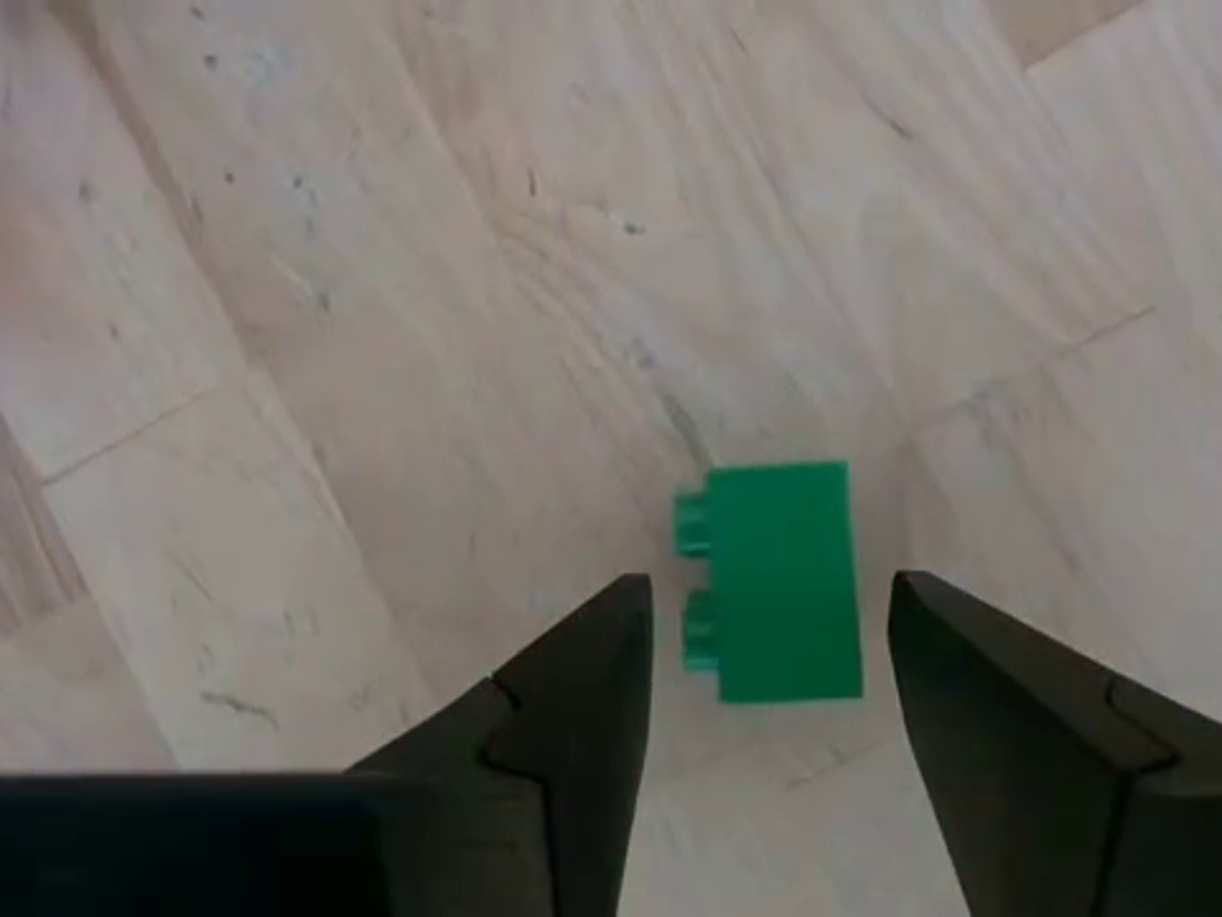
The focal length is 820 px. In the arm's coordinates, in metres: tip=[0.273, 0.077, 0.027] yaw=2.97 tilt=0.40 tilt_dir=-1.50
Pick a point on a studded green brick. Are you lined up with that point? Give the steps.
Studded green brick: pixel (770, 579)
Going straight down, the gripper lands at: (771, 591)
Gap right in the image ≈ 0.000 m
Gap up in the image ≈ 0.002 m
Image right, in the arm's axes = (cos(yaw), sin(yaw)) = (cos(2.97), sin(2.97)) = (-0.985, 0.171)
Image up, in the arm's axes = (-sin(yaw), cos(yaw)) = (-0.171, -0.985)
Move = gap right × image right + gap up × image up = 0.000 × (-0.985, 0.171) + 0.002 × (-0.171, -0.985) = (0.000, -0.002) m
New position = tip + move = (0.273, 0.077) + (0.000, -0.002) = (0.273, 0.075) m
Length of the move = √(0.000² + (-0.002)²) = 0.002 m
Lined up (within 0.02 m)? 0.002 < 0.02, so yes
